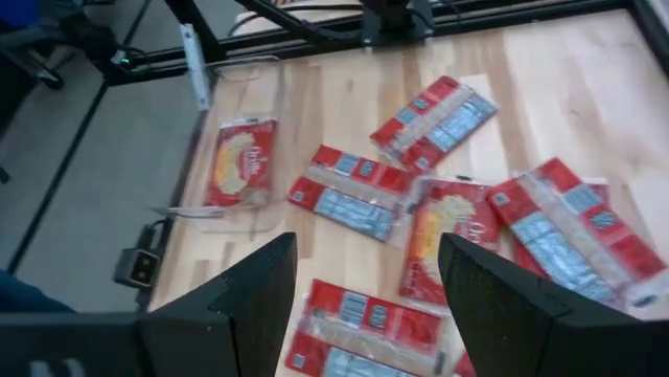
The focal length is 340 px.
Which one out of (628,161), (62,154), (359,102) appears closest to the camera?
(628,161)

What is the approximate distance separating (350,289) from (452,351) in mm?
131

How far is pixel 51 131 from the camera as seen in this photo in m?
2.201

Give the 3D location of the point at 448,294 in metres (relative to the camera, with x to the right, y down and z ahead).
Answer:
(0.032, 0.030, 0.097)

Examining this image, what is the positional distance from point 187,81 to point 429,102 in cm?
48.9

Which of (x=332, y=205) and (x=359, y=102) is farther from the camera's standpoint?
(x=359, y=102)

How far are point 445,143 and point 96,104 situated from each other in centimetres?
253.9

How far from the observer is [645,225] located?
14.94 inches

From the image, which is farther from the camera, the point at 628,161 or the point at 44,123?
the point at 44,123

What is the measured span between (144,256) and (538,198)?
1.704 feet

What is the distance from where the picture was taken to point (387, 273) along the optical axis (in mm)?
417

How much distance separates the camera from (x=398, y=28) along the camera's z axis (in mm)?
594

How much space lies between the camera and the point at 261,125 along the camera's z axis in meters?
0.571

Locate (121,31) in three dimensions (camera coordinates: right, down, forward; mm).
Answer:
(-1628, -1184, 2502)

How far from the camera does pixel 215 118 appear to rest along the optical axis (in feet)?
2.050

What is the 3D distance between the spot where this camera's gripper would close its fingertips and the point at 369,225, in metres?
0.336

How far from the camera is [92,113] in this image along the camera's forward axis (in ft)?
7.169

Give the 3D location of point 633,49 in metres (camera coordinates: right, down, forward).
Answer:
(0.436, -0.207, 0.493)

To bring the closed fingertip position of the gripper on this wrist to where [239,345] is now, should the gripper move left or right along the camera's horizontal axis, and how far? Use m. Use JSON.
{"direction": "left", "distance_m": 0.028}

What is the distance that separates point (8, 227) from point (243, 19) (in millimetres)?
2044

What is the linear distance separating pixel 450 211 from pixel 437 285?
98 mm

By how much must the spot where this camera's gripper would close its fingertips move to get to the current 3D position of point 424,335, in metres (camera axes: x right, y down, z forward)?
(0.085, 0.142, 0.262)

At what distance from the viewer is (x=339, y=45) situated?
2.055ft

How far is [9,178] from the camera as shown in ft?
6.739

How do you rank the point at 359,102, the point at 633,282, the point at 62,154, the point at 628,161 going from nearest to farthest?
1. the point at 633,282
2. the point at 628,161
3. the point at 359,102
4. the point at 62,154

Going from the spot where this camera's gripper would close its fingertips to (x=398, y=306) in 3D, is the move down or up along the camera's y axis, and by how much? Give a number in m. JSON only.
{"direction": "down", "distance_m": 0.117}

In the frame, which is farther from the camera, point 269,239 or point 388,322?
point 269,239
